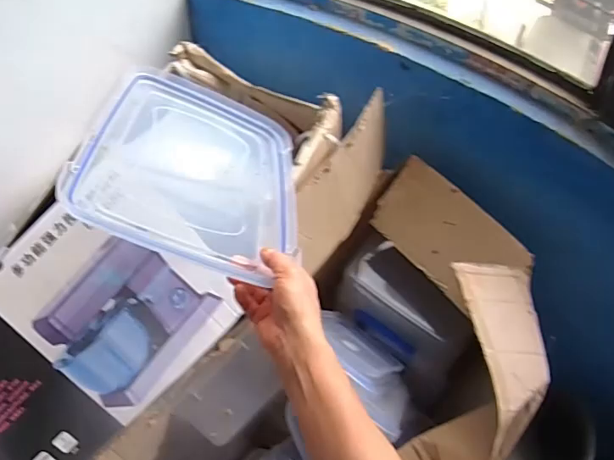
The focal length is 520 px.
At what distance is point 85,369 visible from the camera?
26.79 inches

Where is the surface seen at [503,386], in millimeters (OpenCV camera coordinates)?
(301, 212, 701)

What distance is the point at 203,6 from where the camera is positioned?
1.157 meters

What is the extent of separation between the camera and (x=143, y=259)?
0.689 metres

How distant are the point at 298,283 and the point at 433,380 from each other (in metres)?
0.719

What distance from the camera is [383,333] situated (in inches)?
44.04

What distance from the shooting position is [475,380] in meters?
1.117

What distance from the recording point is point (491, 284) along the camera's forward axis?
2.756 ft

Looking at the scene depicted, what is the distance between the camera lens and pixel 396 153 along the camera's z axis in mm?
1050

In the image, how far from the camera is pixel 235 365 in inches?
34.50

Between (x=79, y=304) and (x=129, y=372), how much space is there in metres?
0.131

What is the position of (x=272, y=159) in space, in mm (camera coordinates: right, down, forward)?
(-46, -99, 732)

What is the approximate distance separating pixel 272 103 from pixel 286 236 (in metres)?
0.513

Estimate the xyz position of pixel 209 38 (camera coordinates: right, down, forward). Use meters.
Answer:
(-0.214, -0.467, 1.197)

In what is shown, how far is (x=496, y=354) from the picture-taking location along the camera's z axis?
0.733 meters
